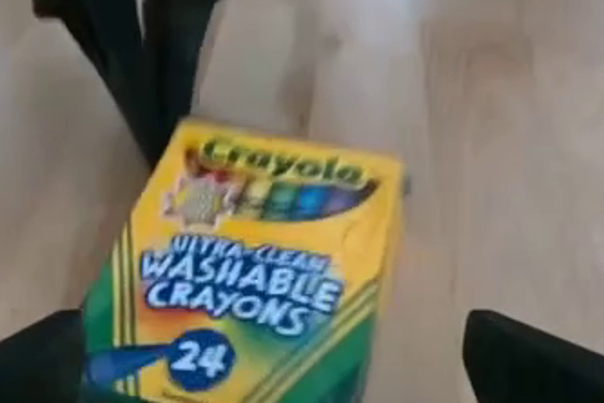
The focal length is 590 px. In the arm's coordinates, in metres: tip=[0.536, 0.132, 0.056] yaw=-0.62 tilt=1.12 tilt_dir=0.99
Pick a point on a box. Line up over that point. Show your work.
Box: at (243, 311)
Going straight down, the gripper lands at: (274, 401)
Error right in the image ≈ -0.006 m
Error up in the image ≈ 0.024 m
Image right, in the arm's axes = (cos(yaw), sin(yaw)) = (cos(-0.62), sin(-0.62)) = (0.814, -0.581)
Image up, in the arm's axes = (-sin(yaw), cos(yaw)) = (0.581, 0.814)
Move = error right × image right + error up × image up = -0.006 × (0.814, -0.581) + 0.024 × (0.581, 0.814) = (0.009, 0.023) m
New position = tip + move = (0.536, 0.132) + (0.009, 0.023) = (0.545, 0.155) m
Distance to move = √(0.009² + 0.023²) = 0.025 m
Lined up before moving (within 0.02 m)? 0.025 ≥ 0.02, so no
